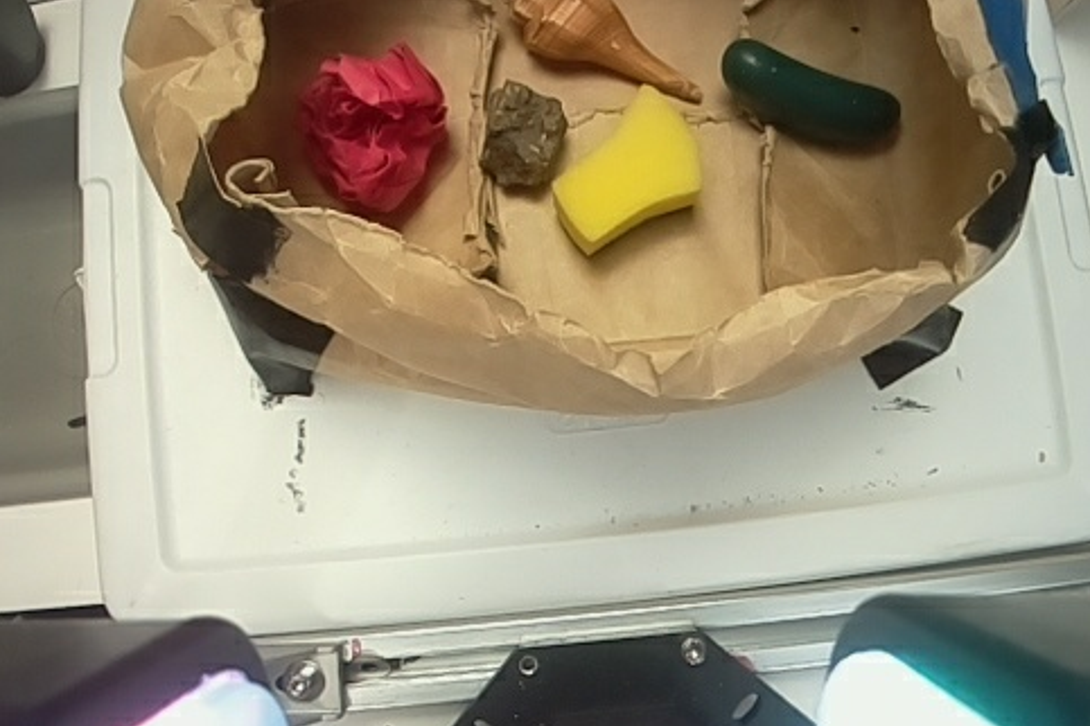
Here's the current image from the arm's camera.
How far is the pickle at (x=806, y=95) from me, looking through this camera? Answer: 26.8 cm.
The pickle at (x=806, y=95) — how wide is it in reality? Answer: 2.5 cm.
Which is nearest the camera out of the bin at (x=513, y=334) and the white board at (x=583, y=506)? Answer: The bin.
